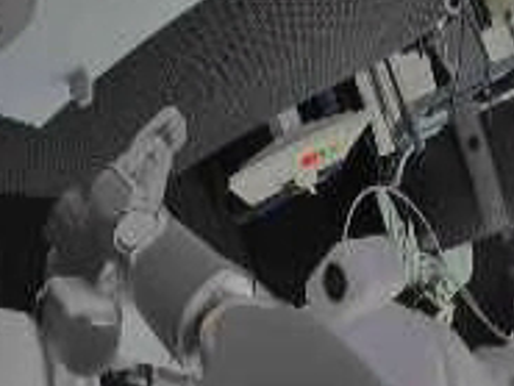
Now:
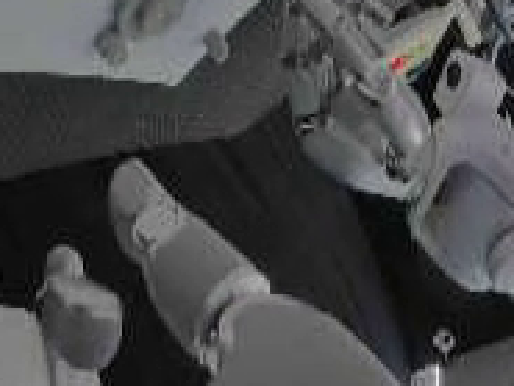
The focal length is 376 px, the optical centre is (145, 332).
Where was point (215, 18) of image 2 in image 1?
[77, 53]
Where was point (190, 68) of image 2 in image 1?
[53, 111]
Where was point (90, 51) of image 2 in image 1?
out of view
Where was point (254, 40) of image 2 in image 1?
[134, 93]
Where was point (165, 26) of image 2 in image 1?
out of view
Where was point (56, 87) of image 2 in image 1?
out of view
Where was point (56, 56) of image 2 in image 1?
out of view
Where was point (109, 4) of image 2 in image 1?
out of view
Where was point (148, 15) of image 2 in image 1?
out of view
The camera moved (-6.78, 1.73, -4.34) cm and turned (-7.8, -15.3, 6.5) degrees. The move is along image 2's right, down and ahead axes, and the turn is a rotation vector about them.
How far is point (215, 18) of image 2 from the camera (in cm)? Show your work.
Same point in image 1: (77, 53)
Lens distortion: too large to triangulate
Depth by eye ≈ 28.3 cm
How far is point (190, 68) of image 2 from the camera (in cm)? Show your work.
Same point in image 1: (53, 111)
Lens distortion: too large to triangulate
Depth by eye ≈ 34.8 cm
